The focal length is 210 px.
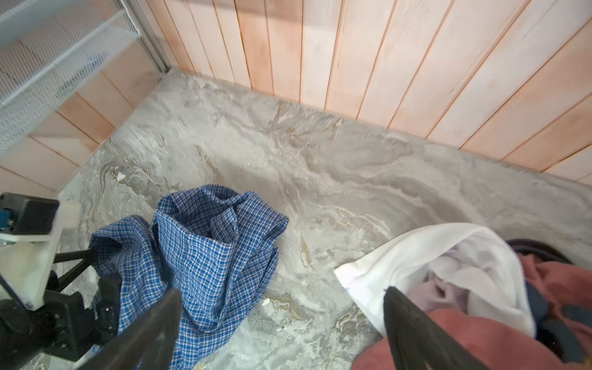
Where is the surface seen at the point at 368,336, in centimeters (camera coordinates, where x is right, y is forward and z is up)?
(12.0, 28.9, -20.4)

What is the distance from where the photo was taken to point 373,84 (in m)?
0.40

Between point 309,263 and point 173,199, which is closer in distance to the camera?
point 173,199

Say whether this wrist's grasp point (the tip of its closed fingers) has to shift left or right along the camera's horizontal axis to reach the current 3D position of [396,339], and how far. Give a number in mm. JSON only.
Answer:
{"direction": "right", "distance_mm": 47}

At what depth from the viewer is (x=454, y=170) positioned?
380 millimetres

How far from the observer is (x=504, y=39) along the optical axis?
0.28 metres

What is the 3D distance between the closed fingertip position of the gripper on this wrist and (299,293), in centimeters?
25.1

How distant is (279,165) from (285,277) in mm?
196

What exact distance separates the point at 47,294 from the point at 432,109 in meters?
0.58

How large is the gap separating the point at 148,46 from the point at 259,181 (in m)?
0.45

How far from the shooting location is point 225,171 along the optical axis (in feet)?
1.38

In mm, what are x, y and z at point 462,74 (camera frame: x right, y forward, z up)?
(285, 327, 158)

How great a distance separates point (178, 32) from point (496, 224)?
2.449 ft

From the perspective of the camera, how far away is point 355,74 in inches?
15.72

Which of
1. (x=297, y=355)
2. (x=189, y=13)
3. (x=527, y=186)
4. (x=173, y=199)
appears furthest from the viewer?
(x=189, y=13)

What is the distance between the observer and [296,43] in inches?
15.86

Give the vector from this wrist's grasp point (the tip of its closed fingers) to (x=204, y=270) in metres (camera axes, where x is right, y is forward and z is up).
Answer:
(-0.083, 0.128, -0.040)

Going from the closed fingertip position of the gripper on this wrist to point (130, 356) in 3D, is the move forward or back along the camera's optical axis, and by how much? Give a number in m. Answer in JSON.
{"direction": "back", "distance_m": 0.038}

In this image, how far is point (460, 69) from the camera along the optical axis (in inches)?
12.68

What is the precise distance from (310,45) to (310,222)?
311mm

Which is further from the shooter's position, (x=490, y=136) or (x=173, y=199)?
(x=490, y=136)

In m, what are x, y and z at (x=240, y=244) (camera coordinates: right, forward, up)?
(-0.051, 0.246, -0.070)

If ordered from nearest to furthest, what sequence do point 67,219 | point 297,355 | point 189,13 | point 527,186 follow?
1. point 67,219
2. point 297,355
3. point 527,186
4. point 189,13

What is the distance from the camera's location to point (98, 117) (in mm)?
475

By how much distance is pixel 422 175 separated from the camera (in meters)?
0.38

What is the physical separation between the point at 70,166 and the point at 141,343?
22.95 inches

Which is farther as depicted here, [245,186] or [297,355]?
[245,186]
